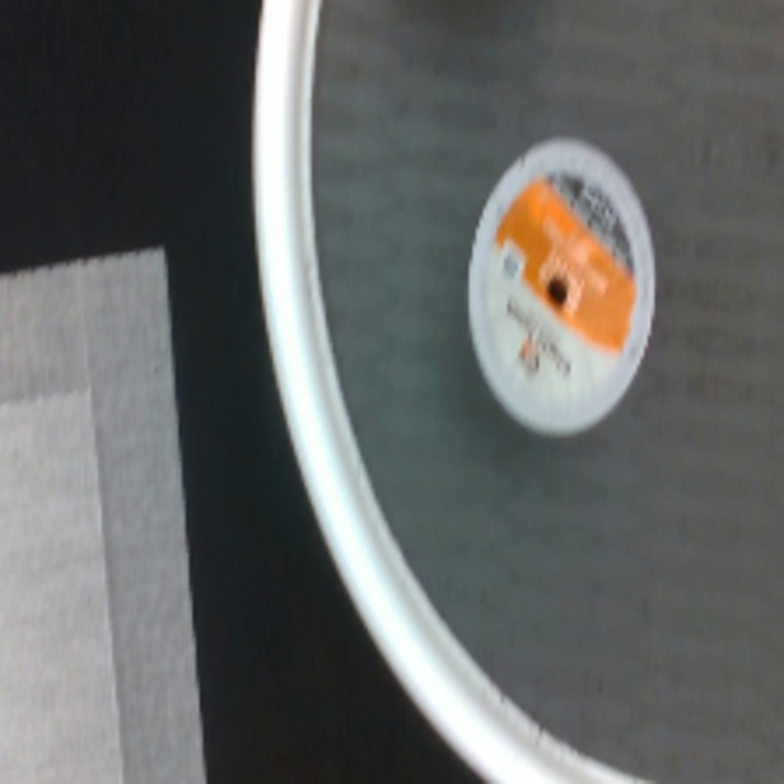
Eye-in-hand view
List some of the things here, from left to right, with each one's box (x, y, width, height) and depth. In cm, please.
- gray tray with white rim: [301, 0, 483, 784], 28.1 cm
- orange white coffee pod: [469, 140, 185, 294], 23.5 cm

